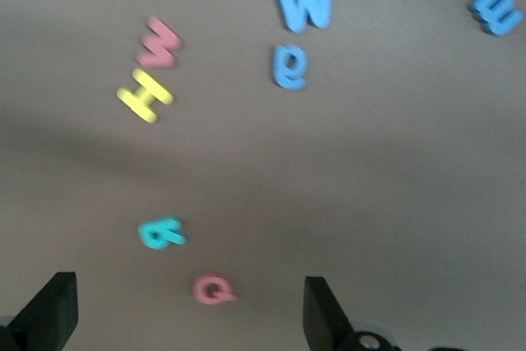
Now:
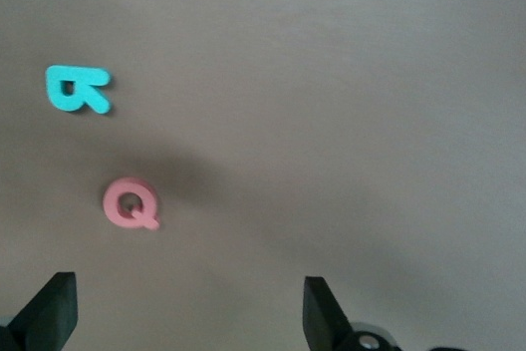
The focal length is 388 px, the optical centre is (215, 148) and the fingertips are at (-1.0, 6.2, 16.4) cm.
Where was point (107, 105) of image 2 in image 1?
[184, 239]
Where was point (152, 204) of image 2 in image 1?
[229, 287]
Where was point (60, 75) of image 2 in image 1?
[148, 229]
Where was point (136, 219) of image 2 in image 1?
[217, 297]
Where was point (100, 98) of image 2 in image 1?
[178, 237]
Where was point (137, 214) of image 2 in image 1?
[219, 294]
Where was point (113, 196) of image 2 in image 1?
[199, 287]
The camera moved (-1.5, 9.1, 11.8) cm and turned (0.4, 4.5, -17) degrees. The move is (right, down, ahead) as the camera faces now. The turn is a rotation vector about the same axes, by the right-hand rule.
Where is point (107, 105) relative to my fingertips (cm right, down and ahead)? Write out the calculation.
Match in image 1: (184, 239)
Lens distortion: small
Without the rotation = (184, 239) rotated by (-0.4, -4.5, 17) degrees = (127, 225)
Disparity in y = 225 - 105 = 120 px
Pixels from centre = 225 - 148 = 77 px
Depth = (focal length * move down - pixels from centre * move ahead) / disparity = (388 * 9.1 - 77 * 11.8) / 120 = (3530.8 - 908.6) / 120 = 2622.2 / 120 = 21.9 cm
Right of the camera = (x - centre x) * depth / focal length = (107 - 215) * 21.9 / 388 = -6.1 cm
Down from the camera = (y - centre y) * depth / focal length = (105 - 148) * 21.9 / 388 = -2.4 cm
From the fingertips = (right, down, depth) - fingertips = (-6.1, -2.4, 21.9) - (-1.0, 6.2, 16.4) = (-5.1, -8.6, 5.5) cm
Between the fingers? no
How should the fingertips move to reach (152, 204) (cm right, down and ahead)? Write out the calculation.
Match in image 1: (229, 287)
Lens distortion: small
Without the rotation = (229, 287) rotated by (-0.4, -4.5, 17) degrees = (157, 284)
Disparity in y = 284 - 204 = 80 px
Pixels from centre = 284 - 148 = 136 px
Depth = (focal length * move down - pixels from centre * move ahead) / disparity = (388 * 9.1 - 136 * 11.8) / 80 = (3530.8 - 1604.8) / 80 = 1926 / 80 = 24.1 cm
Right of the camera = (x - centre x) * depth / focal length = (152 - 215) * 24.1 / 388 = -3.9 cm
Down from the camera = (y - centre y) * depth / focal length = (204 - 148) * 24.1 / 388 = 3.5 cm
From the fingertips = (right, down, depth) - fingertips = (-3.9, 3.5, 24.1) - (-1.0, 6.2, 16.4) = (-2.9, -2.7, 7.7) cm
Between the fingers? no
